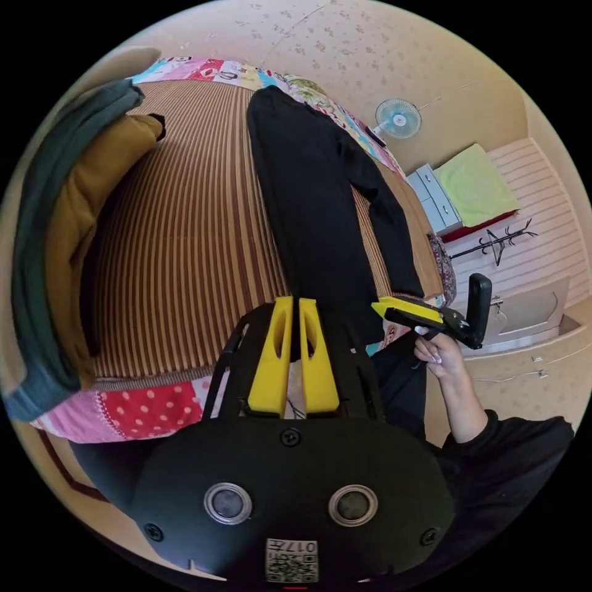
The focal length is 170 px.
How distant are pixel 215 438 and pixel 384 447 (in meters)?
0.056

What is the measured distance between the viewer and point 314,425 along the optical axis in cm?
4.9

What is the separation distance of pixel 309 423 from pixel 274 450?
0.049 ft

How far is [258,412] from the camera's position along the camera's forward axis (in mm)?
59

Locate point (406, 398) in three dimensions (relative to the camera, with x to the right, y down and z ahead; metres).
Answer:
(0.283, 0.251, 0.363)

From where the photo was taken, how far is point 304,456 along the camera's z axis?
4.1 centimetres

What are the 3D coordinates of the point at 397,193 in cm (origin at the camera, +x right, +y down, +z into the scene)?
(54.5, -60.0, 75.2)

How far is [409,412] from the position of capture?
344 millimetres

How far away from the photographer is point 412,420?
12.99 inches

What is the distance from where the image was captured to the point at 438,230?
1.580 m

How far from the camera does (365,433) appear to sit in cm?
4.6

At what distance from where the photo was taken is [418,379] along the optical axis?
38.9cm
